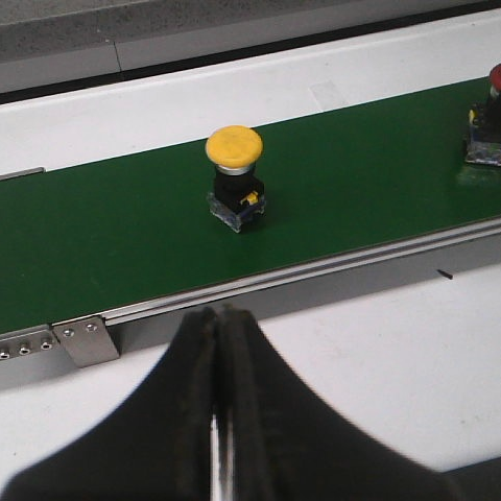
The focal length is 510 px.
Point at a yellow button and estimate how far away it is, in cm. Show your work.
Location: (233, 146)
Edges: (206, 147), (262, 147)
Span in the image = 262 - 206 = 56 px
Real span ≈ 3.6 cm
Depth = focal length · real span / span in the image = 510 · 3.6 / 56 = 32.8 cm
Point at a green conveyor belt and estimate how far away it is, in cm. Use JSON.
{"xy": [56, 245], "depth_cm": 39.1}
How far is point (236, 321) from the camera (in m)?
0.108
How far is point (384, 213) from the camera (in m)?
0.386
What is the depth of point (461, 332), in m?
0.400
